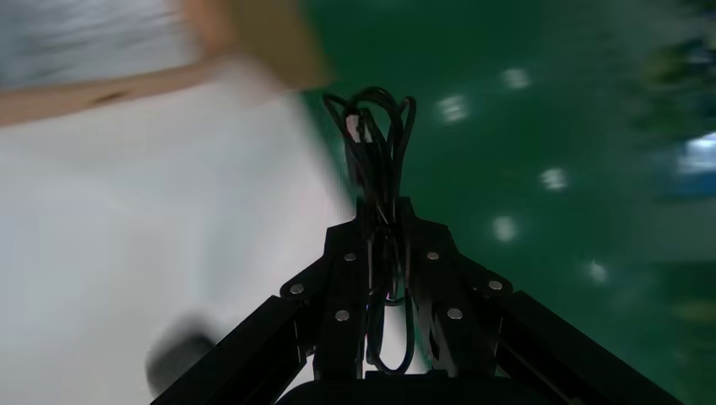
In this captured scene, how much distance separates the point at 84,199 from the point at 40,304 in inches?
3.29

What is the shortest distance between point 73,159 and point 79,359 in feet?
0.515

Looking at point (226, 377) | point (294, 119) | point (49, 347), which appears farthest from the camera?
point (294, 119)

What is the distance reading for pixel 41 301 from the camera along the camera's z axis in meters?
0.272

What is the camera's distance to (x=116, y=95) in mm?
294

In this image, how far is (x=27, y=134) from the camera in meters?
0.283

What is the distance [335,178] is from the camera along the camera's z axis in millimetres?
445

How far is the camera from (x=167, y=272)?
12.74 inches

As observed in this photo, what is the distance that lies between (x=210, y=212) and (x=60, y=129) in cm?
13.3

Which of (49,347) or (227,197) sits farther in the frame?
(227,197)

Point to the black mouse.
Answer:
(180, 364)

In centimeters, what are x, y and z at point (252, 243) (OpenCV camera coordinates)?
(-11.0, 3.7, 37.2)

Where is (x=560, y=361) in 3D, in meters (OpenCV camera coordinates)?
(0.042, 0.033, 0.077)

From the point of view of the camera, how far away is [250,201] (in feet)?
1.242

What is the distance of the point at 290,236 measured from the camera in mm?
398

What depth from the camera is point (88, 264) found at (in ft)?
0.955

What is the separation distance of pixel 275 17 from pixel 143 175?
0.797ft

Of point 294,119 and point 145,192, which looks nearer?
point 145,192
